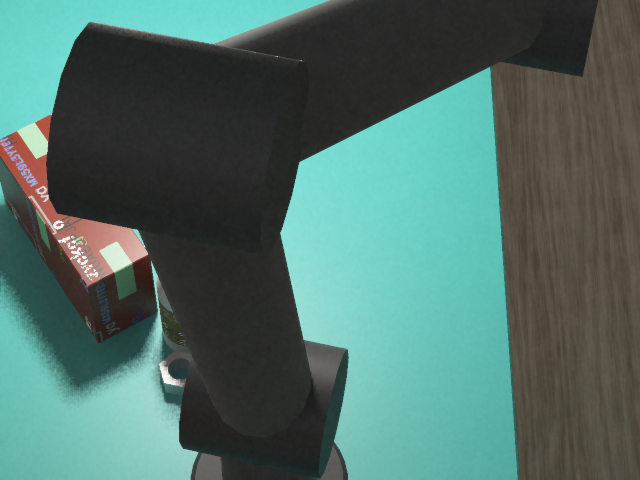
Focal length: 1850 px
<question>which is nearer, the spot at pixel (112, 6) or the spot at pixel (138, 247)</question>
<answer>The spot at pixel (138, 247)</answer>
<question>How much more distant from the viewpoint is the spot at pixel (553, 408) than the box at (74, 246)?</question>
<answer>Roughly 1.08 m</answer>
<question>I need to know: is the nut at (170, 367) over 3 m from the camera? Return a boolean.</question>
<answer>False</answer>
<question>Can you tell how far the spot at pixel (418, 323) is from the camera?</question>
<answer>Roughly 1.60 m</answer>
